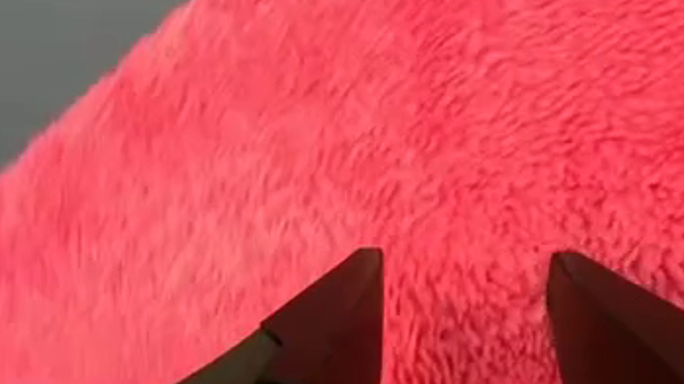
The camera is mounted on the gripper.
Measured from the camera, the surface at <112, 0> is 172 mm away.
Depth comparison of the surface at <24, 71> and the surface at <677, 341>: the farther is the surface at <24, 71>.
In camera coordinates, the surface at <553, 271> has a depth of 100 mm.
The distance from the camera to the surface at <555, 320> comes out to 99 mm.
Given the surface at <83, 38> and the surface at <340, 330>, the farther one from the lens is the surface at <83, 38>.
The distance of the surface at <83, 38> from the surface at <677, 341> is about 162 mm.
